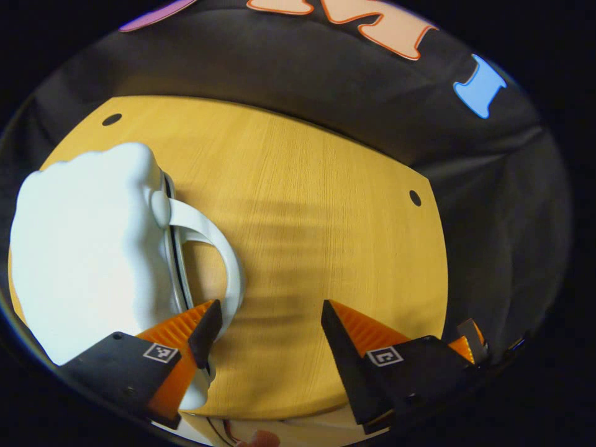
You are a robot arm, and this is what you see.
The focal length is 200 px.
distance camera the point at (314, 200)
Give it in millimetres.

roughly 354 millimetres

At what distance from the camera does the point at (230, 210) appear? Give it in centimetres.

roughly 28.7 centimetres

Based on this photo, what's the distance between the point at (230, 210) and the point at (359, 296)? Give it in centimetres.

roughly 27.2 centimetres

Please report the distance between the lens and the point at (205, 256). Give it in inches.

roughly 9.8 inches

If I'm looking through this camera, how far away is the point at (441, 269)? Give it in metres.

roughly 0.456 metres

